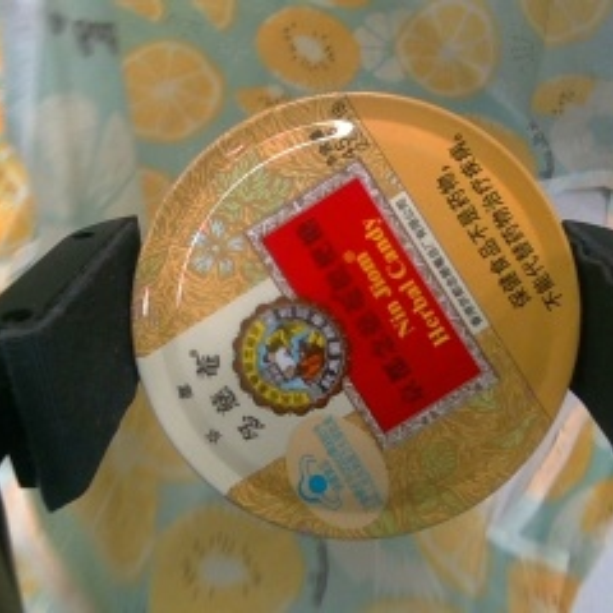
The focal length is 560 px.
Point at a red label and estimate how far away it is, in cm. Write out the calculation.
Pixel: (338, 251)
Edges: (309, 207), (433, 403)
Size in pixels = sqrt((433 - 309)^2 + (403 - 207)^2) = 232 px
True size ≈ 3.3 cm
Distance = focal length * true size / size in pixels = 560 * 3.3 / 232 = 8.0 cm
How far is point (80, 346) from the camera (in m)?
0.073
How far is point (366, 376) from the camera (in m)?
0.079
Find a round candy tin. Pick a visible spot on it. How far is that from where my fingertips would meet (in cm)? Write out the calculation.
Where the fingertips would meet: pixel (333, 282), depth ≈ 10.8 cm
Round candy tin: pixel (356, 315), depth ≈ 7.9 cm
Ahead = object depth - fingertip depth = 7.9 - 10.8 = -2.9 cm
Right of the fingertips ≈ 0.2 cm
Down from the fingertips ≈ 0.6 cm
Straight-line distance = sqrt(ahead^2 + right^2 + down^2) = sqrt((-2.9)^2 + 0.2^2 + 0.6^2) = 3.0 cm
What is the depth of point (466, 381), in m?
0.079
